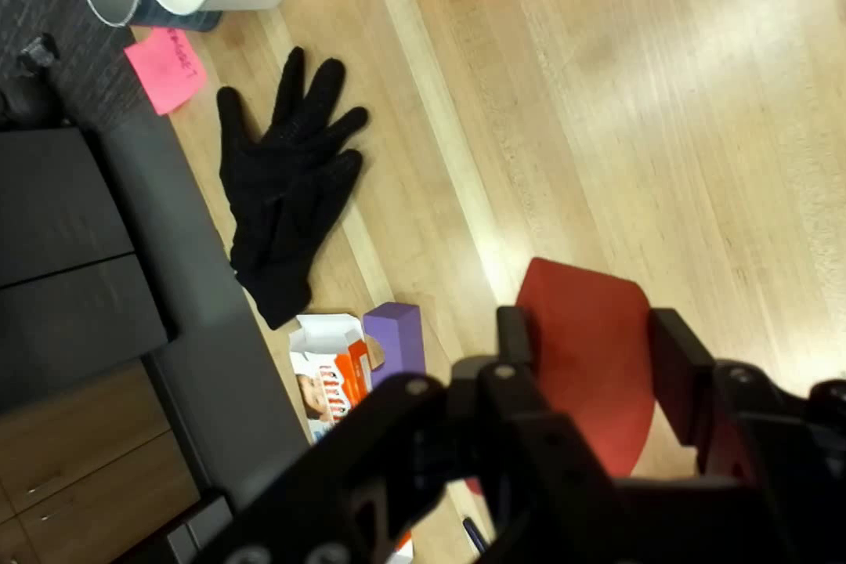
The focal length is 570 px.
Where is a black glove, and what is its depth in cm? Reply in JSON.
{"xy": [279, 197], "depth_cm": 51.4}
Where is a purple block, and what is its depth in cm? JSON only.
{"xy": [407, 338], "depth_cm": 51.9}
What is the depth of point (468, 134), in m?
0.458
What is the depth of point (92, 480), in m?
2.285
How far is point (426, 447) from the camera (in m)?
0.112
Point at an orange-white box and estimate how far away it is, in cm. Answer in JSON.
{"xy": [334, 375], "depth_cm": 57.7}
